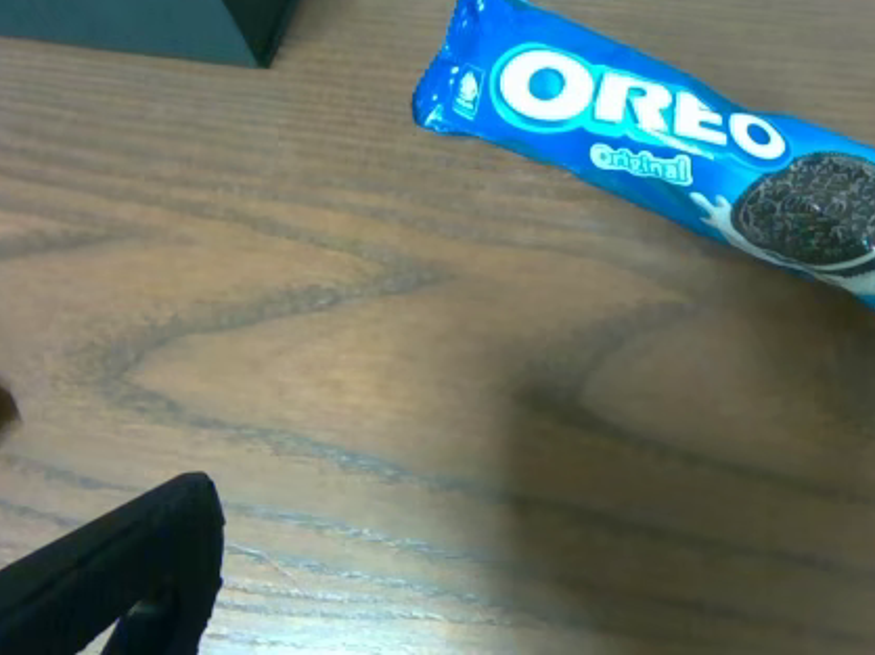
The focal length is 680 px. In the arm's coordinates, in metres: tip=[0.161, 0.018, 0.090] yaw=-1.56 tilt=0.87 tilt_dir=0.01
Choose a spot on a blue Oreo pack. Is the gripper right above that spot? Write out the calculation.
Blue Oreo pack: at (716, 141)
Going straight down, the gripper lands at: (542, 559)
Gap right in the picture: about 0.049 m
Gap up in the picture: about 0.107 m
Picture right, in the arm's axes = (cos(yaw), sin(yaw)) = (cos(-1.56), sin(-1.56)) = (0.011, -1.000)
Picture up, in the arm's axes = (-sin(yaw), cos(yaw)) = (1.000, 0.011)
Move = gap right * picture right + gap up * picture up = 0.049 * (0.011, -1.000) + 0.107 * (1.000, 0.011) = (0.108, -0.048) m
Target = tip + move = (0.161, 0.018) + (0.108, -0.048) = (0.269, -0.030) m
Length of the move = sqrt(0.108^2 + (-0.048)^2) = 0.118 m
Lined up (within 0.02 m)? 0.118 >= 0.02, so no
